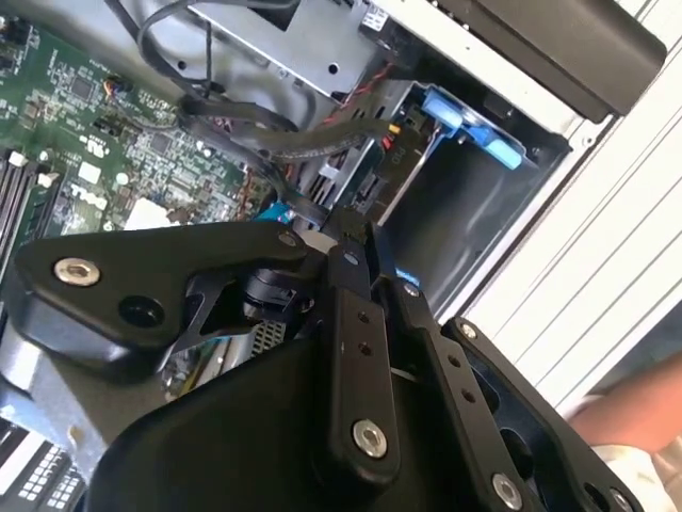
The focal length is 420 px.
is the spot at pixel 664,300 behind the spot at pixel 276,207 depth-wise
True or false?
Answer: True.
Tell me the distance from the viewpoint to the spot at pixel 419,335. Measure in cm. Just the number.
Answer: 10.0
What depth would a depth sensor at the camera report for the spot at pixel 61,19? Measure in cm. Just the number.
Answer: 27.2
